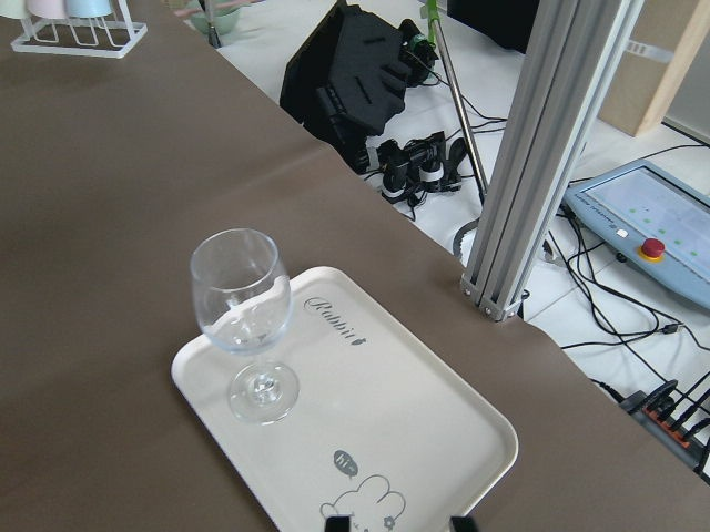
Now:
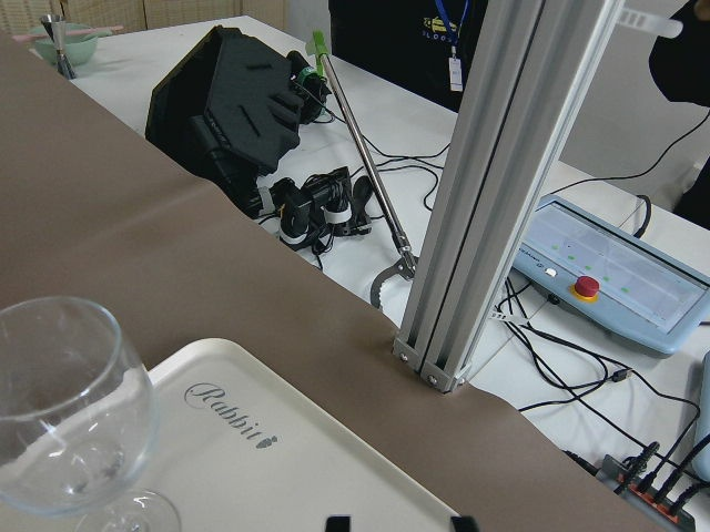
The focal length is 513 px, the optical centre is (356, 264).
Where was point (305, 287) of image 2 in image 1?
[397, 234]
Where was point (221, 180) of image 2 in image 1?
[337, 141]
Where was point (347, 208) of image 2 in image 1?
[440, 169]
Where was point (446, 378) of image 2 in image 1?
[497, 310]
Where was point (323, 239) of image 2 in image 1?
[417, 194]
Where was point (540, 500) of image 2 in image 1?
[558, 404]
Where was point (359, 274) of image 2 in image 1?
[447, 225]
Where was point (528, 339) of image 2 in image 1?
[590, 291]
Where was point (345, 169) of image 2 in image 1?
[442, 133]
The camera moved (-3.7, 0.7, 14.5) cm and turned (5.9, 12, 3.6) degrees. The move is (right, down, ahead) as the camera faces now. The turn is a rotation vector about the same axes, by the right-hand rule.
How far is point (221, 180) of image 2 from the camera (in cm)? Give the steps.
Same point in image 1: (337, 141)
Lens distortion: small
With the camera's turn undone = (337, 141) rotated by (-5.9, -12, -3.6) degrees = (222, 198)
Shift in y = 198 - 180 = 18 px
Pixels from centre = 198 - 264 = -66 px
Depth = (focal length · move down - pixels from centre · move ahead) / shift = (513 · 0.7 - (-66) · 14.5) / 18 = (359.1 - (-957)) / 18 = 1316.1 / 18 = 73.1 cm
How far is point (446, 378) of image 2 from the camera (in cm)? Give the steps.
Same point in image 1: (497, 310)
Lens distortion: small
With the camera's turn undone = (497, 310) rotated by (-5.9, -12, -3.6) degrees = (391, 356)
Shift in x = 391 - 446 = -55 px
Pixels from centre = 391 - 356 = 35 px
Depth = (focal length · move right - pixels from centre · move ahead) / shift = (513 · (-3.7) - 35 · 14.5) / (-55) = (-1898.1 - 507.5) / (-55) = -2405.6 / (-55) = 43.7 cm
